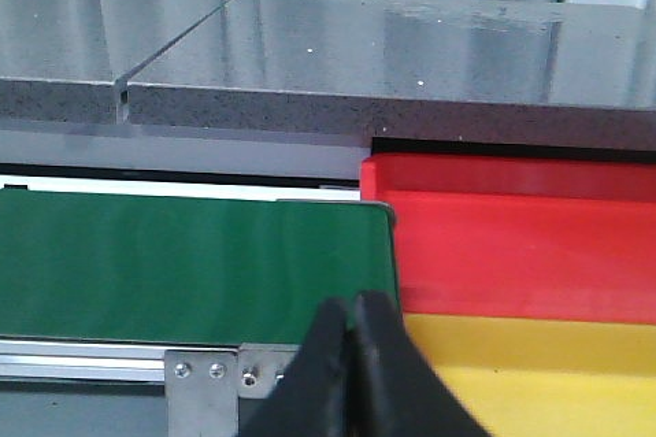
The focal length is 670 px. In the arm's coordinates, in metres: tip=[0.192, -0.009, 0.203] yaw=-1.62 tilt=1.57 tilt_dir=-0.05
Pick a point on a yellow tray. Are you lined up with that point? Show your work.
Yellow tray: at (625, 425)
Where the gripper would land if lowered straight down: below the image
Gap right in the image ≈ 0.148 m
Gap up in the image ≈ 0.192 m
Image right, in the arm's axes = (cos(yaw), sin(yaw)) = (cos(-1.62), sin(-1.62)) = (-0.049, -0.999)
Image up, in the arm's axes = (-sin(yaw), cos(yaw)) = (0.999, -0.049)
Move = gap right · image right + gap up · image up = 0.148 · (-0.049, -0.999) + 0.192 · (0.999, -0.049) = (0.185, -0.157) m
New position = tip + move = (0.192, -0.009) + (0.185, -0.157) = (0.377, -0.166) m
Length of the move = √(0.185² + (-0.157)²) = 0.243 m
Lined up (within 0.02 m)? 0.243 ≥ 0.02, so no
